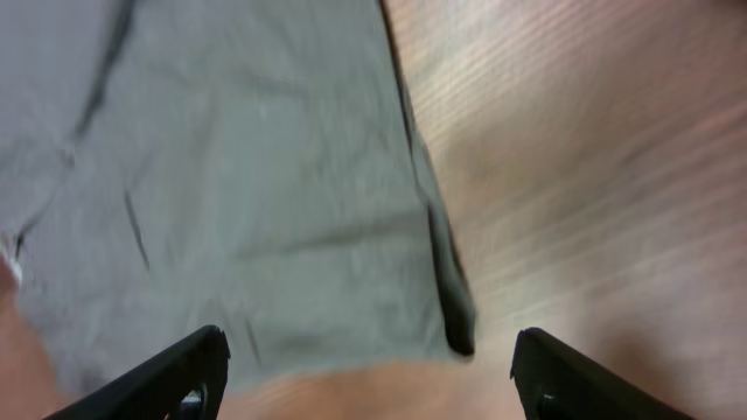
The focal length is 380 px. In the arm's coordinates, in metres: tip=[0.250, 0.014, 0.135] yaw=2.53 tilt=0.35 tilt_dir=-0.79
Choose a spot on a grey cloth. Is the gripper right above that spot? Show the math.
Grey cloth: at (242, 216)
Spot straight below the gripper: (455, 184)
Gap right in the image ~ -0.160 m
Gap up in the image ~ -0.045 m
Image right, in the arm's axes = (cos(yaw), sin(yaw)) = (cos(2.53), sin(2.53)) = (-0.819, 0.574)
Image up, in the arm's axes = (-sin(yaw), cos(yaw)) = (-0.574, -0.819)
Move = gap right * image right + gap up * image up = -0.160 * (-0.819, 0.574) + (-0.045) * (-0.574, -0.819) = (0.157, -0.055) m
Goal = tip + move = (0.250, 0.014) + (0.157, -0.055) = (0.407, -0.041) m
Distance to move = sqrt(0.157**2 + (-0.055)**2) = 0.166 m
Lined up (within 0.02 m)? 0.166 >= 0.02, so no
